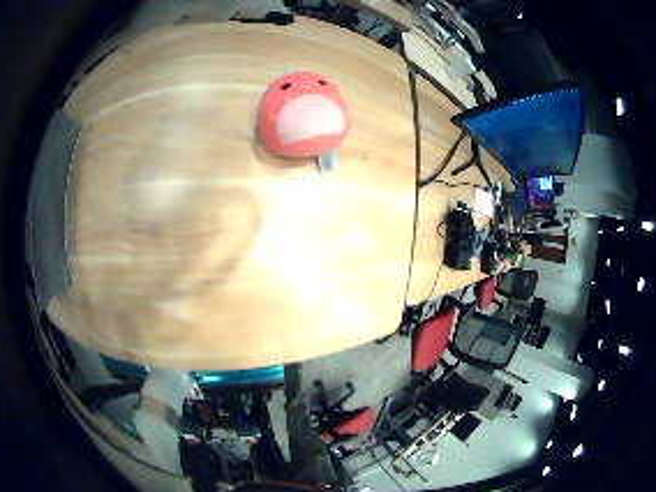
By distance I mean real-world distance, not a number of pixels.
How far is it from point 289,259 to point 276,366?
0.914 feet

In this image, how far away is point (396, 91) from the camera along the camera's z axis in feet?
0.959

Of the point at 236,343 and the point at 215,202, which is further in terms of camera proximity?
the point at 236,343

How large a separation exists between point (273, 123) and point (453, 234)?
22.09 inches

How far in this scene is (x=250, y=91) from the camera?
197 millimetres

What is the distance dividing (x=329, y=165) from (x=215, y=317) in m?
0.305

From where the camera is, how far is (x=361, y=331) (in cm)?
35.3

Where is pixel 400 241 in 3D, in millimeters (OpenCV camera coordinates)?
(157, -8, 357)

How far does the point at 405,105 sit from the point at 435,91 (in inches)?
11.70

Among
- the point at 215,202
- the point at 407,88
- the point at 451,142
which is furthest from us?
the point at 451,142

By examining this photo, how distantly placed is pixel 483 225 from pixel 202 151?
1016mm

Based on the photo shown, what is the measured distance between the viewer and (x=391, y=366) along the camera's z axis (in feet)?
5.409

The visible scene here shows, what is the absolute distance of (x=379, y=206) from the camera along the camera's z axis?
322 mm

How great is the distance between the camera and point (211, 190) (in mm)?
211

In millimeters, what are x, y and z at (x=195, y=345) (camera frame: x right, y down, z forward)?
(-230, 174, 228)

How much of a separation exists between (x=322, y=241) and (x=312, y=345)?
203 mm

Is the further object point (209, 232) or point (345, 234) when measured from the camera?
point (345, 234)

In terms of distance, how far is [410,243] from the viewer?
0.370 meters

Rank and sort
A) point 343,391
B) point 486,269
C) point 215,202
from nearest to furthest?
point 215,202, point 486,269, point 343,391

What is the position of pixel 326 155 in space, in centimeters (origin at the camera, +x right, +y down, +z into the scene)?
(-0.3, -14.3, 25.5)

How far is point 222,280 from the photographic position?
236mm

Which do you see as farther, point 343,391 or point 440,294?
point 343,391

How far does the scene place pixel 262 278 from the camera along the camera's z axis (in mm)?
258
